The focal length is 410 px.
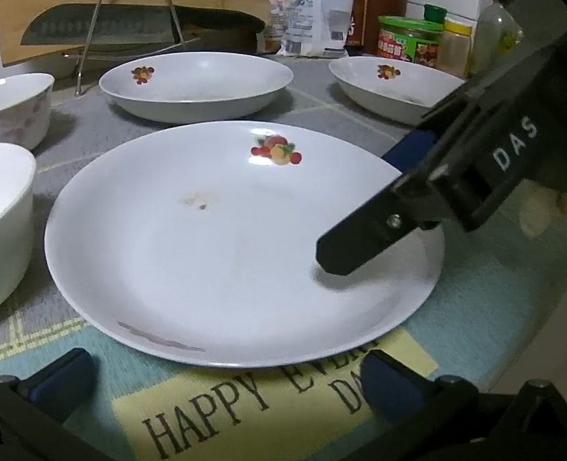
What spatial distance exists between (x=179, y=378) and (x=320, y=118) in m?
0.284

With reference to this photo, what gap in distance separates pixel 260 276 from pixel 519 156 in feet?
0.393

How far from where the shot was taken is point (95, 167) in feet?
0.648

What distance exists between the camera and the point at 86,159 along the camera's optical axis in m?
0.271

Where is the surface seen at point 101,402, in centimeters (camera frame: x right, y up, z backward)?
(-6.2, -6.0, -12.4)

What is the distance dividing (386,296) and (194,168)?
0.447 ft

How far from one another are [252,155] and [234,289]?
10.4cm

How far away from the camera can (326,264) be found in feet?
0.532

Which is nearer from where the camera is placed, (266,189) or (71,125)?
(266,189)

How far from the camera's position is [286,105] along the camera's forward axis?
38.4cm

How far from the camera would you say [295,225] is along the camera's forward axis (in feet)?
0.710

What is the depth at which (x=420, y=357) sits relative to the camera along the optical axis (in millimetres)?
154

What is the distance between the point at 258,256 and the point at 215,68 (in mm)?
299

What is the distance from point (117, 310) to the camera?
0.144m

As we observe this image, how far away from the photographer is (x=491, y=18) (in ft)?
1.721

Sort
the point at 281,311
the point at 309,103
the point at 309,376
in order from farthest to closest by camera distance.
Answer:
the point at 309,103, the point at 281,311, the point at 309,376

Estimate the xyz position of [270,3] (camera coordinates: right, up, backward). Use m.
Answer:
(-0.010, 0.343, -0.557)

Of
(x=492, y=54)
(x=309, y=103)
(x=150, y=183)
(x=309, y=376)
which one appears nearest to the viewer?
(x=309, y=376)

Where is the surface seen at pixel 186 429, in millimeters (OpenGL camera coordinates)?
(-30, -65, -120)

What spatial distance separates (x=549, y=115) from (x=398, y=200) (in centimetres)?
6.2

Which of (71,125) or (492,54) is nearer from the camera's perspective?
(71,125)

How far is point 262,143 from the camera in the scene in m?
0.253

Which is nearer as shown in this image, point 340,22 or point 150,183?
point 150,183
